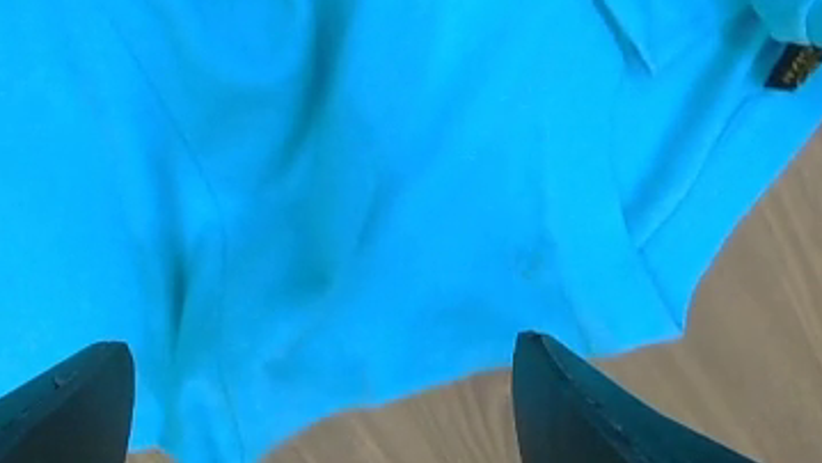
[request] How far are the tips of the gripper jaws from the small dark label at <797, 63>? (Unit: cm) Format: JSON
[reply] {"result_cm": 15.4}
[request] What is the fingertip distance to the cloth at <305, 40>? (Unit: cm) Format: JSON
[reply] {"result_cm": 9.2}
